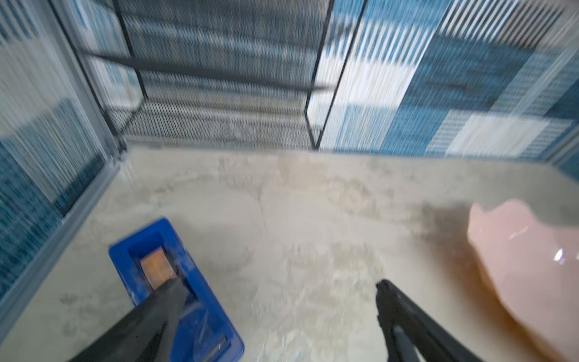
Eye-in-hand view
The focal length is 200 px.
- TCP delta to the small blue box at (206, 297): left: 0.070 metres, down: 0.093 metres, forward: 0.059 metres
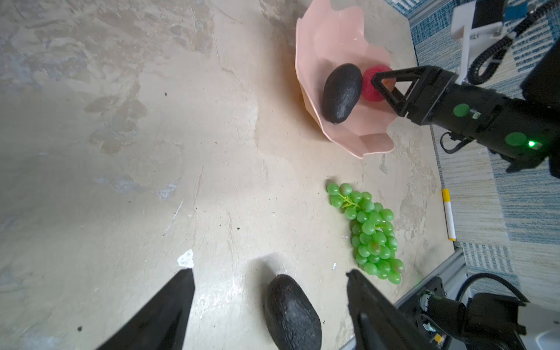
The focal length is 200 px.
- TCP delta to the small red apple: right: 0.166 metres, up: 0.050 metres, forward: 0.289 metres
